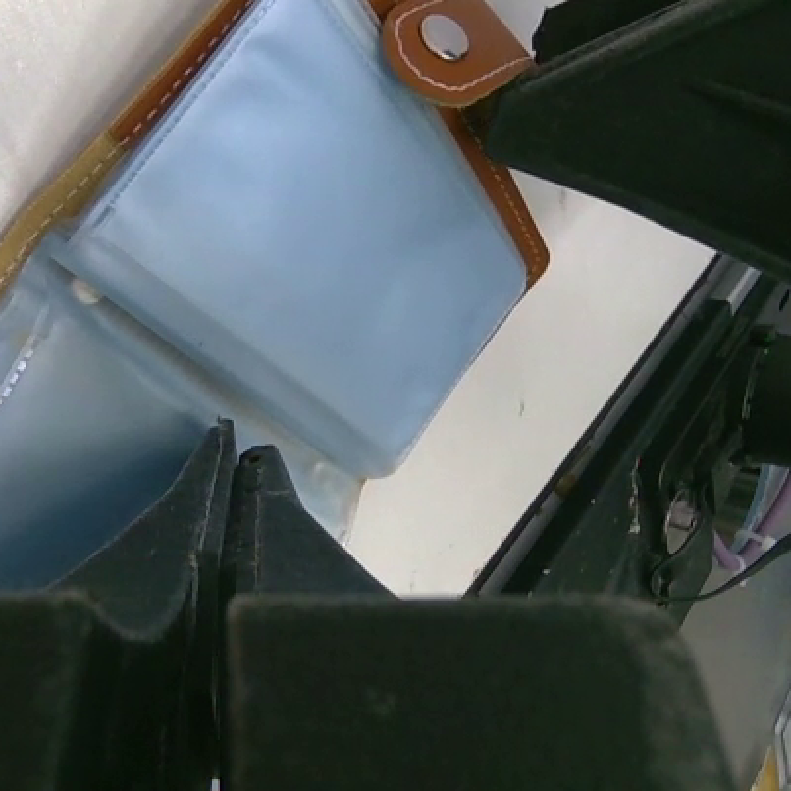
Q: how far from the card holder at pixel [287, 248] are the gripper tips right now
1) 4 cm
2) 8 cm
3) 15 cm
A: 1)
